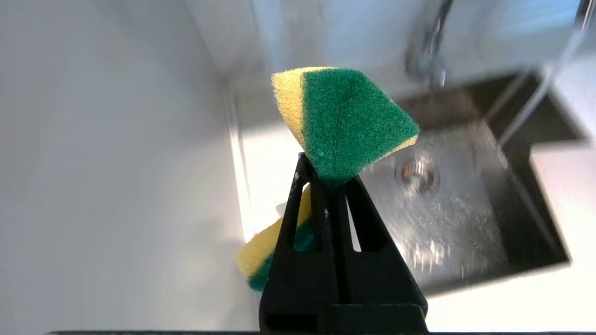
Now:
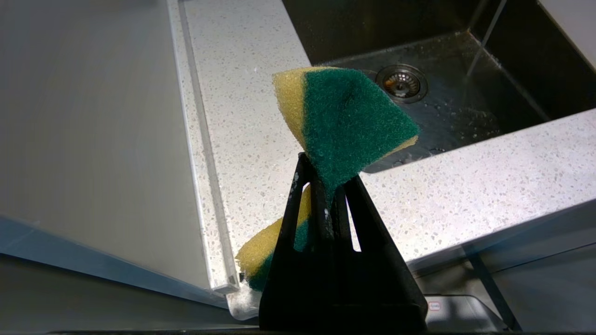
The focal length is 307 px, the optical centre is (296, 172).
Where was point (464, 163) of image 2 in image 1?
[444, 304]
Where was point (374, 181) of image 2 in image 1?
hidden
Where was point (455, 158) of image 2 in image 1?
[438, 300]
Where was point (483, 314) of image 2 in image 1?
out of view
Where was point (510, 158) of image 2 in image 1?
[477, 304]
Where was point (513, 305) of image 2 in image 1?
out of view
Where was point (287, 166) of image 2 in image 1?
hidden
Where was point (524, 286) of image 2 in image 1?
out of view
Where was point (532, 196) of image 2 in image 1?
out of view
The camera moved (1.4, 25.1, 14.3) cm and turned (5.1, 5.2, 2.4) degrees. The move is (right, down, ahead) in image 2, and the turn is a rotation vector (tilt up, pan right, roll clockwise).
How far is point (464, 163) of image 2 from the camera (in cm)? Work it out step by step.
Match in image 1: (444, 304)
Lens distortion: small
With the camera's turn undone = (444, 304) rotated by (-5.1, -5.2, -2.4) degrees = (422, 326)
Parallax in y = 326 - 163 = 163 px
Pixels from centre = 326 - 172 = 154 px
Depth = (focal length * move down - pixels from centre * move ahead) / parallax = (307 * 25.1 - 154 * 14.3) / 163 = (7705.7 - 2202.2) / 163 = 5503.5 / 163 = 33.8 cm
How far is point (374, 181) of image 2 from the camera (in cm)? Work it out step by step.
Match in image 1: hidden, so can't triangulate
Depth ≈ 32.6 cm
